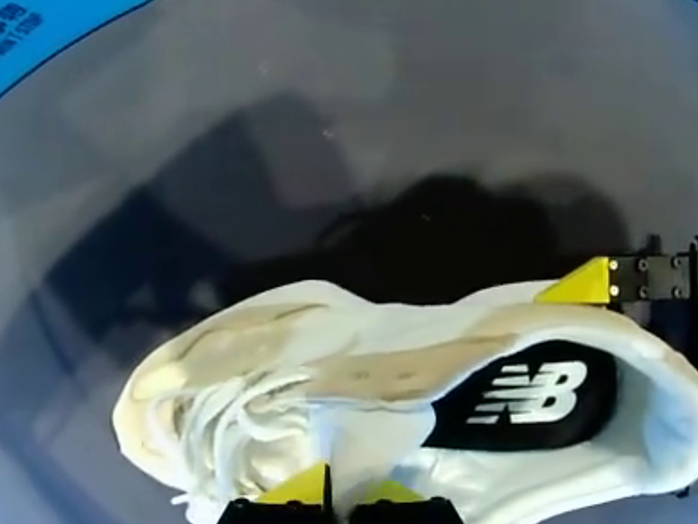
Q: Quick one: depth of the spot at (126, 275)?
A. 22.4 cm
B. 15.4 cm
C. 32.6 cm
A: A
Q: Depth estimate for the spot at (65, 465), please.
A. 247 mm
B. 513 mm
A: A
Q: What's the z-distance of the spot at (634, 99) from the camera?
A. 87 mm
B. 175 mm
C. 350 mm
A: B
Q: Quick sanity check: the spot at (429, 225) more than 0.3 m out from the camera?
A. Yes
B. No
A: B
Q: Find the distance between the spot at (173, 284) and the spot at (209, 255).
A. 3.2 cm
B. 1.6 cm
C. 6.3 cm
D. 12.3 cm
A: A
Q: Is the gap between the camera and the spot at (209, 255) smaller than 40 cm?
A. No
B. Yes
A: B
